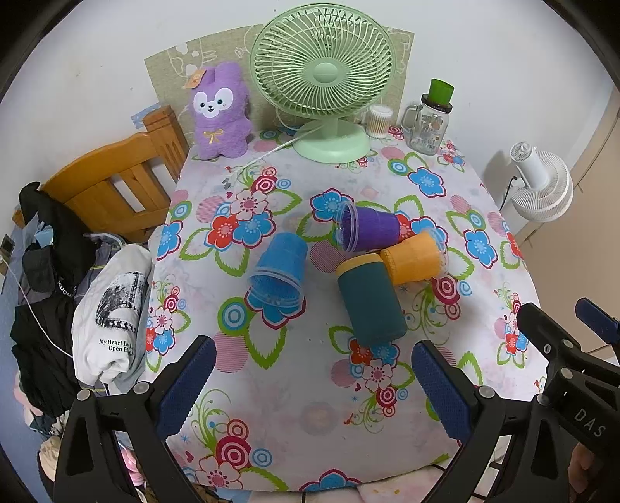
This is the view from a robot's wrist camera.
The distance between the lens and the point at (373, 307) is 27.3cm.
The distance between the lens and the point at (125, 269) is 48.8cm.
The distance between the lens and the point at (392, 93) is 45.6cm.
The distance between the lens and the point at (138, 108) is 36.7cm.
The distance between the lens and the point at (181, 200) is 42.6cm.
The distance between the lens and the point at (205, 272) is 35.3cm.
